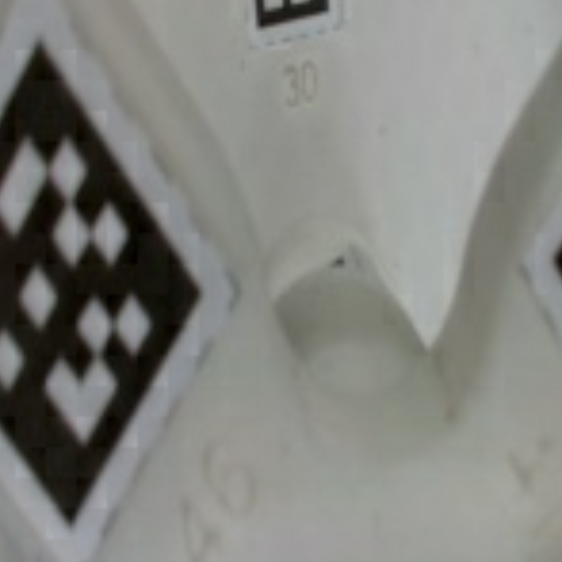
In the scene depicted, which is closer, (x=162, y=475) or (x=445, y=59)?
(x=162, y=475)

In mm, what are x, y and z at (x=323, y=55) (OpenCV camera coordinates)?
(12, -36, 169)

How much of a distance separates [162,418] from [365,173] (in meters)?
0.118

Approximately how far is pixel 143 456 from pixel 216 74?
115 mm

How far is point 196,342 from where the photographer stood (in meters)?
0.061

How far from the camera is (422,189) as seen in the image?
0.564 feet

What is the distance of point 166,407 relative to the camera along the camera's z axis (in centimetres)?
6.2

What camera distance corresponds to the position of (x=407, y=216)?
0.173 meters

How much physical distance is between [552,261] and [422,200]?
11.5 cm

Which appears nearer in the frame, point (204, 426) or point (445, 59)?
point (204, 426)

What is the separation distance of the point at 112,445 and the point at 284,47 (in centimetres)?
11.7

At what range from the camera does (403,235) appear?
173 mm

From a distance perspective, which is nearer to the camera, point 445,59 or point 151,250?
point 151,250

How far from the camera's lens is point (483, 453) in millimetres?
64

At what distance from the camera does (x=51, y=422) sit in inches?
2.45

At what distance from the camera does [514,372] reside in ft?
0.203

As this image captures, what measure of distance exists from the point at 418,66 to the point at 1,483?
133 mm

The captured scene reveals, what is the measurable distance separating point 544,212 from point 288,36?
11.8 cm

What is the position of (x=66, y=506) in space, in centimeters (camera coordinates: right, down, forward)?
(-2.2, 1.3, 6.4)

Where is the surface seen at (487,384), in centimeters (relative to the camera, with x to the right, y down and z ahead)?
(2.2, 0.6, 6.2)

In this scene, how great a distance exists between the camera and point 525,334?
61 mm
